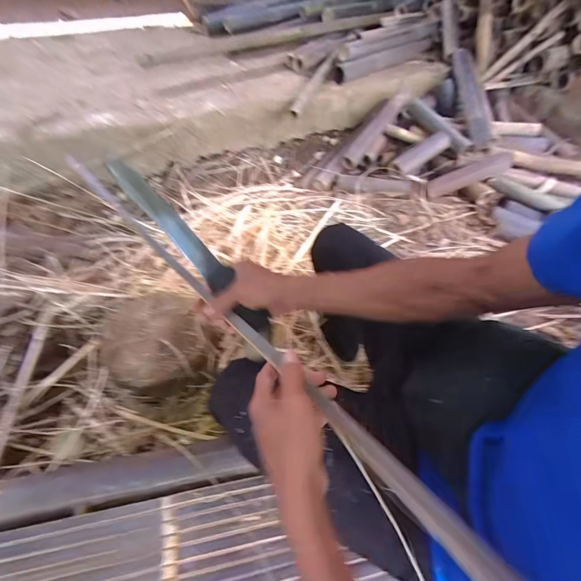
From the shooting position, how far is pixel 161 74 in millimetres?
1326

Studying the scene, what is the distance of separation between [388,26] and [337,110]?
67.7 centimetres

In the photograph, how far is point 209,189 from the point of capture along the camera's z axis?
1.334m

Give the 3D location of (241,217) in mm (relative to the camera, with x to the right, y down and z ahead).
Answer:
(-179, -266, 1144)

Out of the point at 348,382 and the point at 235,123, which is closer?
the point at 348,382

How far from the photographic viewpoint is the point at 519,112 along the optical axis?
5.184ft

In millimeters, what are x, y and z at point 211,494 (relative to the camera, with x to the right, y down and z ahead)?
(-117, 304, 464)

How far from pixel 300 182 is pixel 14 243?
109.3cm

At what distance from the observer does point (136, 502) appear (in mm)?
454

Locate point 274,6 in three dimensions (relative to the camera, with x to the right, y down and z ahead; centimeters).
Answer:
(-9.5, -164.7, 180.8)

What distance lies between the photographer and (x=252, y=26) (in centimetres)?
170.7

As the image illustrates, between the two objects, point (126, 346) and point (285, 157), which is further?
point (285, 157)

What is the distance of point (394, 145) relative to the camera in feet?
4.864

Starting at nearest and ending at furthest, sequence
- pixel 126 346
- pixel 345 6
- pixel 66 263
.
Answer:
pixel 126 346 → pixel 66 263 → pixel 345 6

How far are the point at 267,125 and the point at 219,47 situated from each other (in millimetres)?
520

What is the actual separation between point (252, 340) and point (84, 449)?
69.3 centimetres

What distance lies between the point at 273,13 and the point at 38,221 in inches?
66.14

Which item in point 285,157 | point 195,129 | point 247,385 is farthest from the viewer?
point 285,157

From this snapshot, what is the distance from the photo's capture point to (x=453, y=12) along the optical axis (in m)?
1.725

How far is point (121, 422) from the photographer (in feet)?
2.677

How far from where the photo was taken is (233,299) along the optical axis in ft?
1.354

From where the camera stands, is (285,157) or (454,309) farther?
(285,157)

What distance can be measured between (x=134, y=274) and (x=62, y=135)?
0.645 m
